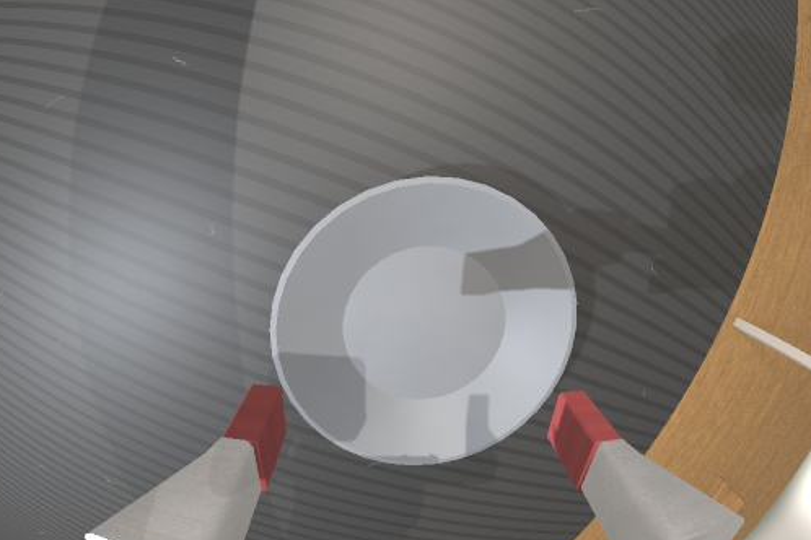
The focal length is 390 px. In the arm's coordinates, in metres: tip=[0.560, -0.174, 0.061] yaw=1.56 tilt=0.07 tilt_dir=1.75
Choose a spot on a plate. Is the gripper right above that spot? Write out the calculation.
Plate: pixel (424, 321)
Going straight down, the gripper lands at: (396, 315)
Gap right in the picture ~ 0.015 m
Gap up in the picture ~ -0.003 m
Picture right, in the arm's axes = (cos(yaw), sin(yaw)) = (cos(1.56), sin(1.56)) = (0.011, 1.000)
Picture up, in the arm's axes = (-sin(yaw), cos(yaw)) = (-1.000, 0.011)
Move = gap right * picture right + gap up * picture up = 0.015 * (0.011, 1.000) + (-0.003) * (-1.000, 0.011) = (0.003, 0.015) m
New position = tip + move = (0.560, -0.174) + (0.003, 0.015) = (0.563, -0.159) m
Length of the move = sqrt(0.003**2 + 0.015**2) = 0.015 m
Lined up (within 0.02 m)? 0.015 < 0.02, so yes
